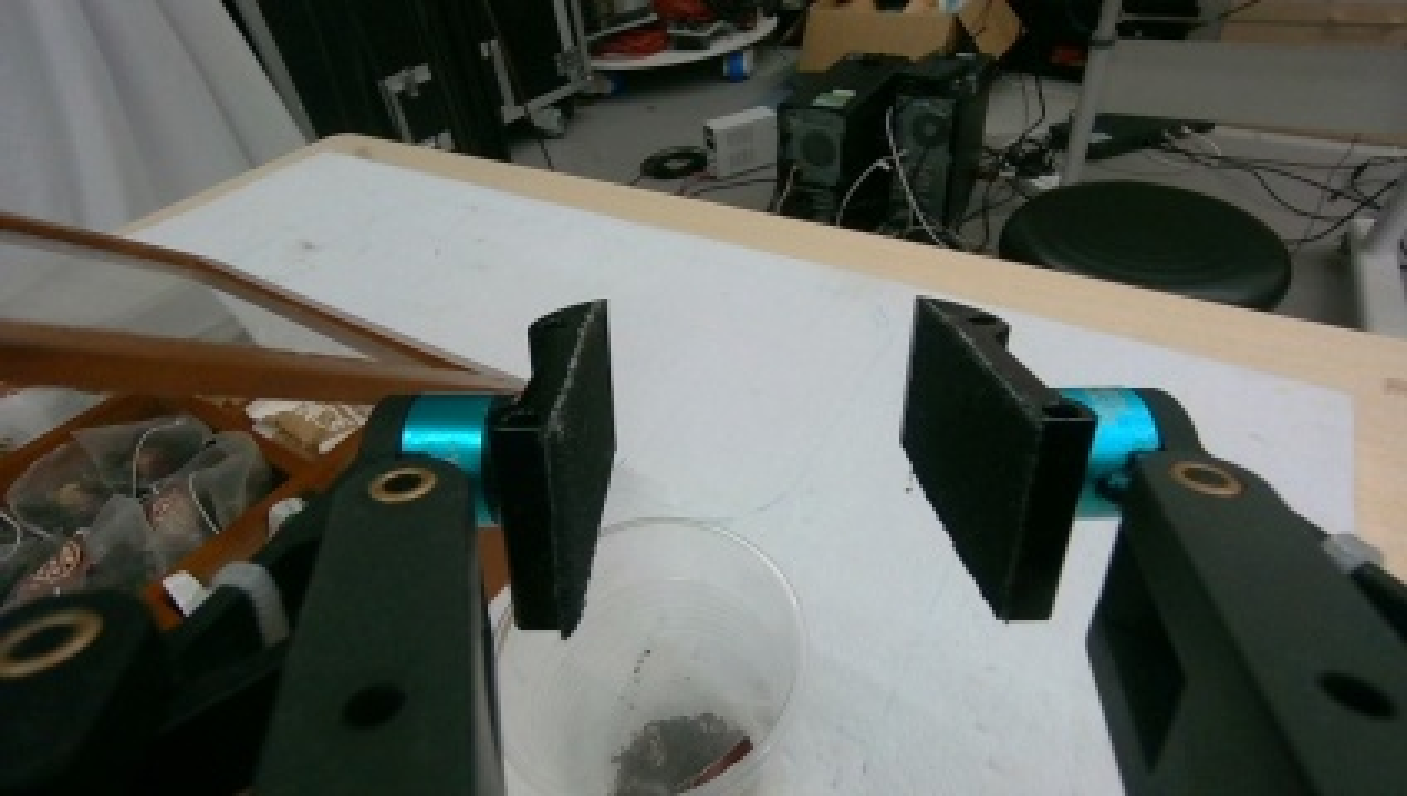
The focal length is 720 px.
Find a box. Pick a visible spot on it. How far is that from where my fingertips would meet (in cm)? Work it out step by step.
Where the fingertips would meet: at (760, 439), depth ≈ 11.2 cm
Box: at (857, 34), depth ≈ 248.1 cm
Forward = object depth − fingertip depth = 248.1 − 11.2 = 236.9 cm
Right of the fingertips ≈ 52.5 cm
Down from the fingertips ≈ -125.8 cm
Distance = √(forward² + right² + down²) = √(236.9² + 52.5² + (-125.8)²) = 273.3 cm
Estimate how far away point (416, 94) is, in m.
1.78
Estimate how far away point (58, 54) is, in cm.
139.1
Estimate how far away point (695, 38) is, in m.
2.85
